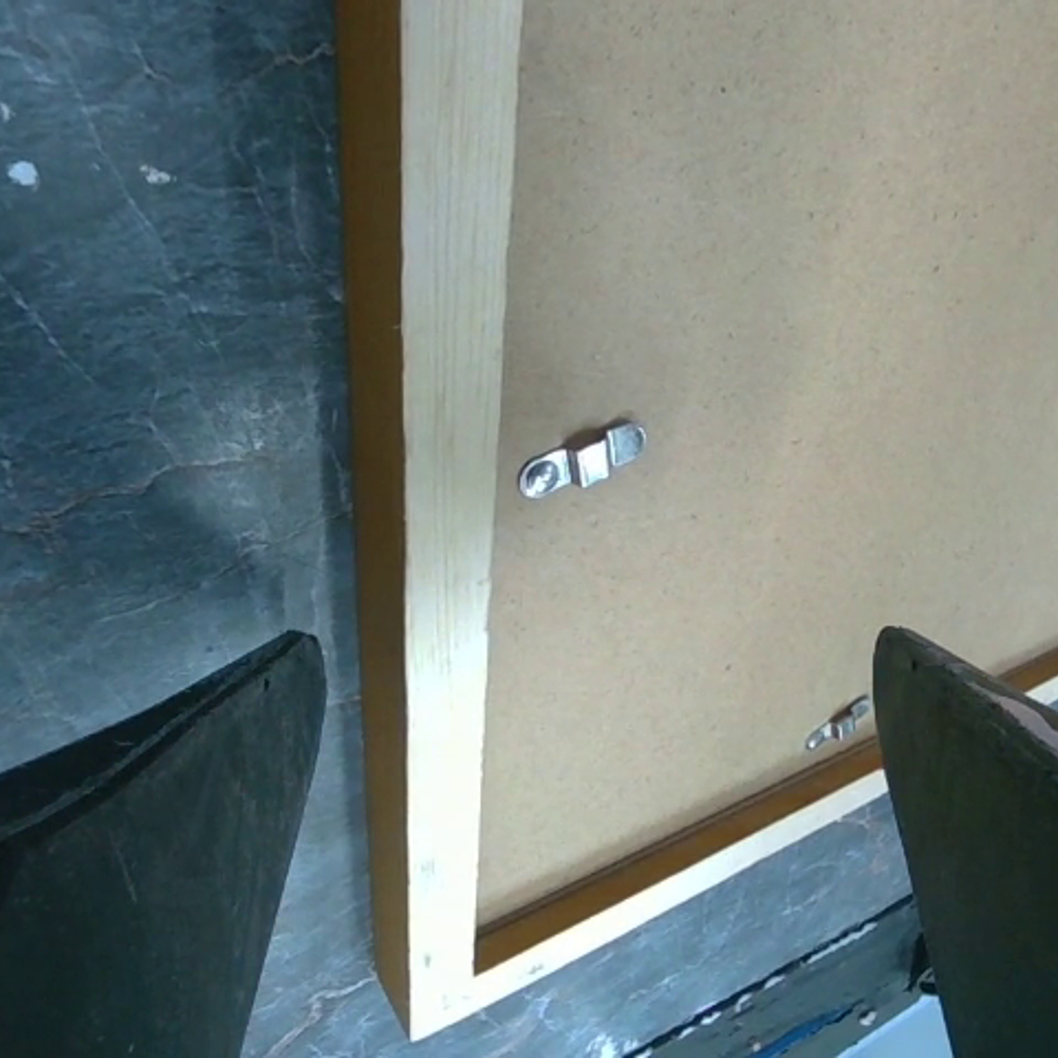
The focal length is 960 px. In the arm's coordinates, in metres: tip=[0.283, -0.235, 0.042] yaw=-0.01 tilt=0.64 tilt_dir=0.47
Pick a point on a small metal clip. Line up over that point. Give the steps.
Small metal clip: pixel (580, 463)
Where the gripper would land: (518, 575)
Gap right in the image ≈ 0.012 m
Gap up in the image ≈ 0.019 m
Image right, in the arm's axes = (cos(yaw), sin(yaw)) = (cos(-0.01), sin(-0.01)) = (1.000, -0.010)
Image up, in the arm's axes = (-sin(yaw), cos(yaw)) = (0.010, 1.000)
Move = gap right × image right + gap up × image up = 0.012 × (1.000, -0.010) + 0.019 × (0.010, 1.000) = (0.012, 0.019) m
New position = tip + move = (0.283, -0.235) + (0.012, 0.019) = (0.295, -0.216) m
Distance to move = √(0.012² + 0.019²) = 0.022 m
Lined up to begin with (within 0.02 m)? 0.022 ≥ 0.02, so no
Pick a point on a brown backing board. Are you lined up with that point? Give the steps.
Brown backing board: pixel (997, 309)
Where the gripper would land: (518, 575)
Gap right in the image ≈ 0.120 m
Gap up in the image ≈ 0.022 m
Image right, in the arm's axes = (cos(yaw), sin(yaw)) = (cos(-0.01), sin(-0.01)) = (1.000, -0.010)
Image up, in the arm's axes = (-sin(yaw), cos(yaw)) = (0.010, 1.000)
Move = gap right × image right + gap up × image up = 0.120 × (1.000, -0.010) + 0.022 × (0.010, 1.000) = (0.120, 0.021) m
New position = tip + move = (0.283, -0.235) + (0.120, 0.021) = (0.403, -0.214) m
Distance to move = √(0.120² + 0.021²) = 0.122 m
Lined up (within 0.02 m)? 0.122 ≥ 0.02, so no
